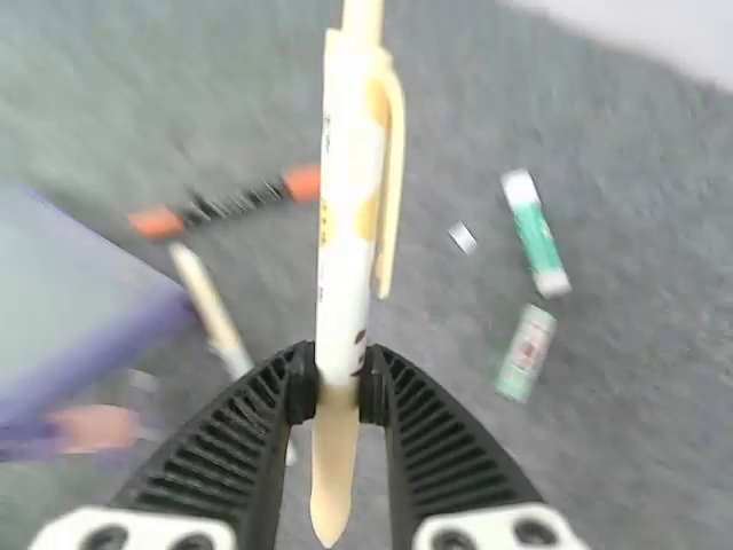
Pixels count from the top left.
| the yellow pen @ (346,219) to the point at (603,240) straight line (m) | 0.311 |
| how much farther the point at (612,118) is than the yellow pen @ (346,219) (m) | 0.282 |
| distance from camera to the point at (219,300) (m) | 0.350 |
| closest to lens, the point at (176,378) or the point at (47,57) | point at (176,378) |
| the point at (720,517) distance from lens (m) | 0.323 |
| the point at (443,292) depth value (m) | 0.354 |
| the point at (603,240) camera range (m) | 0.366 |
